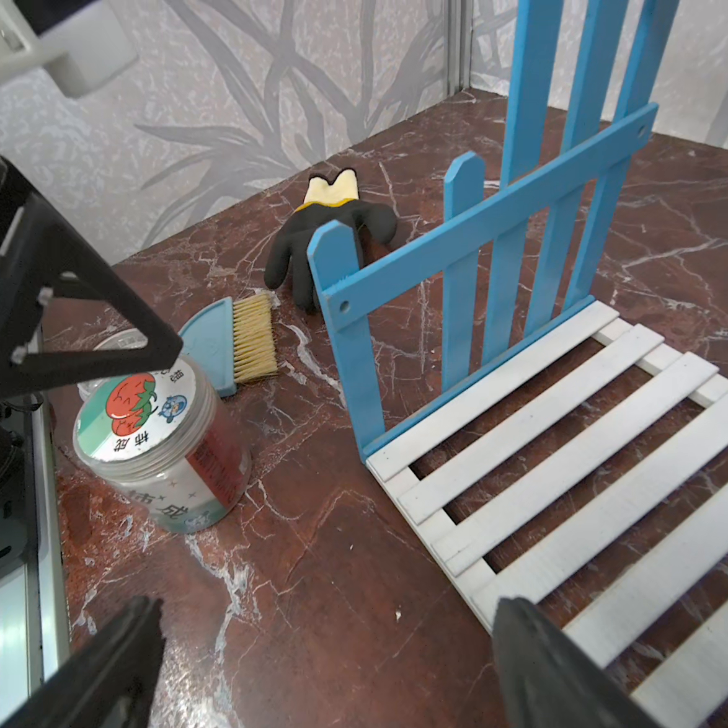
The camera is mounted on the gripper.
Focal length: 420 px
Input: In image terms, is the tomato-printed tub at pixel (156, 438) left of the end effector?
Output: Yes.
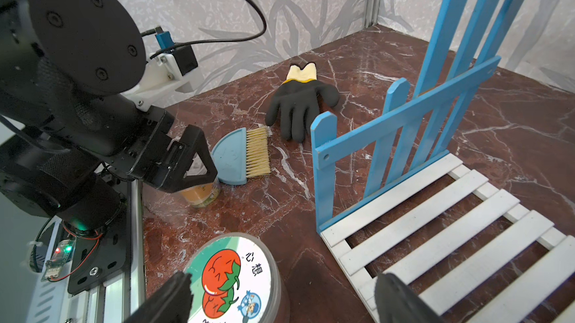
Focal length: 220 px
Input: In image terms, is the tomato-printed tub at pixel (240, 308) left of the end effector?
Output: Yes.
